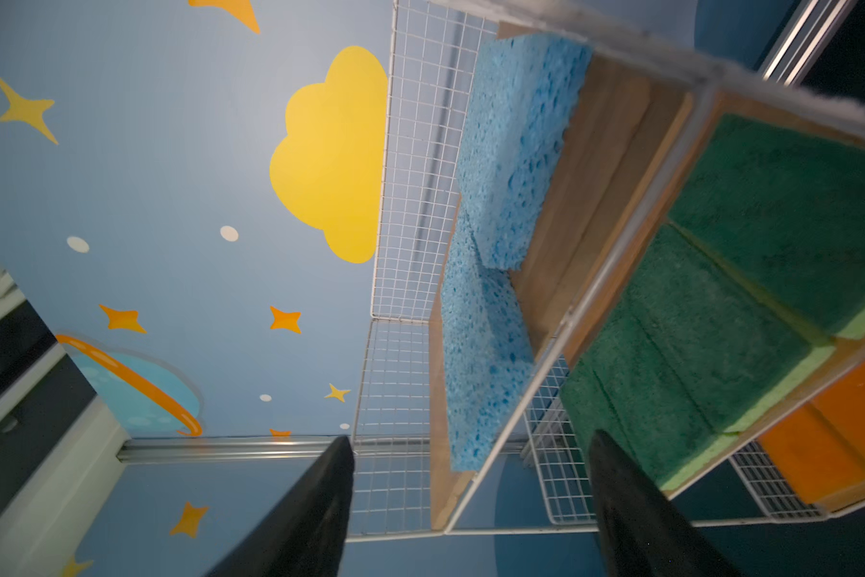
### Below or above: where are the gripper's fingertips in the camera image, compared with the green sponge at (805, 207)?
below

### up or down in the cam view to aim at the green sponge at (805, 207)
up

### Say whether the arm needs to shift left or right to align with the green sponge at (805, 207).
right

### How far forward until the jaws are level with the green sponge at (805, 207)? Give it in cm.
9.6

